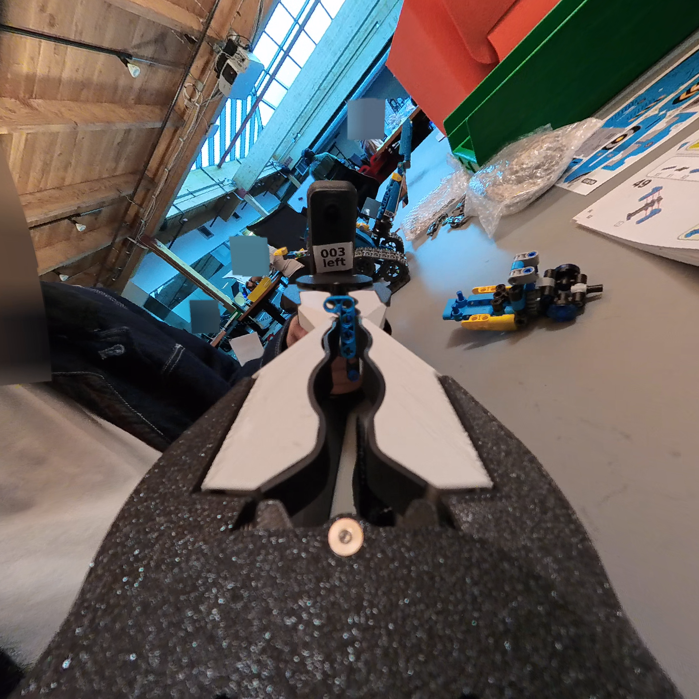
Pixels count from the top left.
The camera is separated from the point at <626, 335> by 0.162 meters.
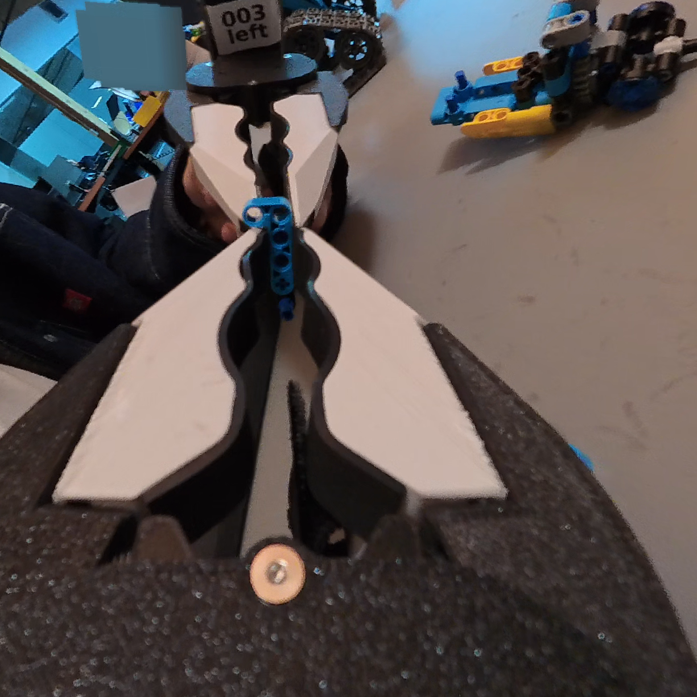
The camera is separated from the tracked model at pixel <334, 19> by 0.356 meters.
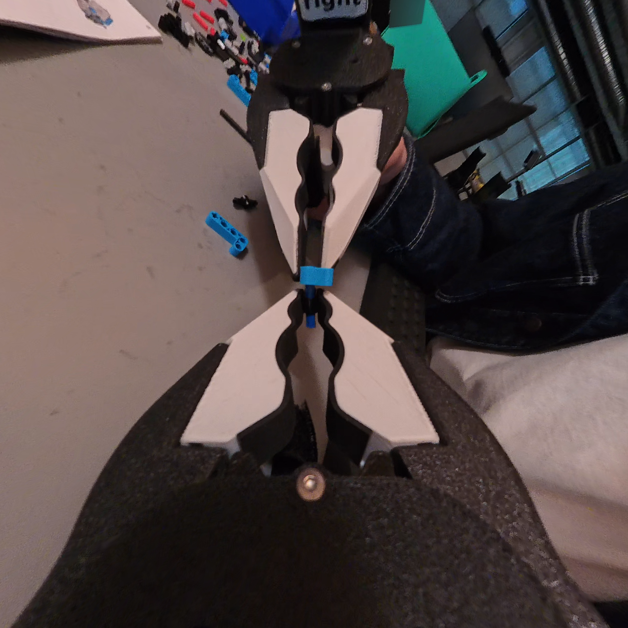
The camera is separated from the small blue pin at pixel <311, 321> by 0.139 meters.
